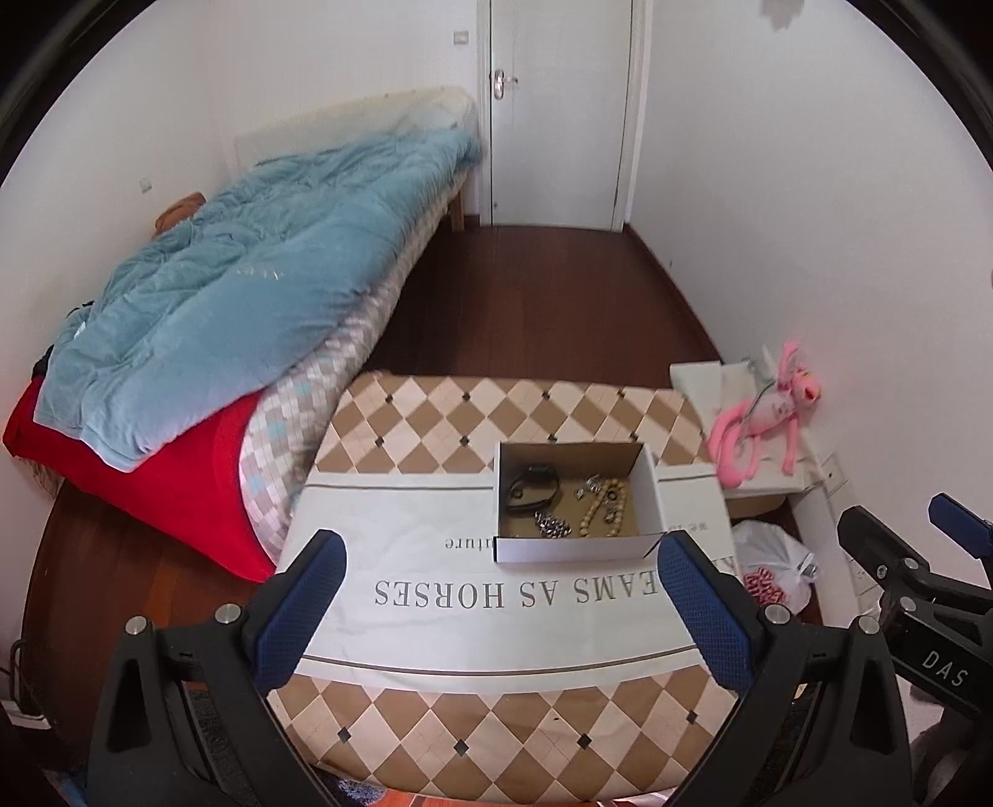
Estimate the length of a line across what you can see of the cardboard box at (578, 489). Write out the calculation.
Physical size: about 13.7 cm
Edge pixels: (578, 443), (579, 562)
Size in the image = sqrt((579 - 578)^2 + (562 - 443)^2) = 119 px
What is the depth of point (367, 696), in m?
0.299
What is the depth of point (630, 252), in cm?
201.3
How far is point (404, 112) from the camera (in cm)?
154.3
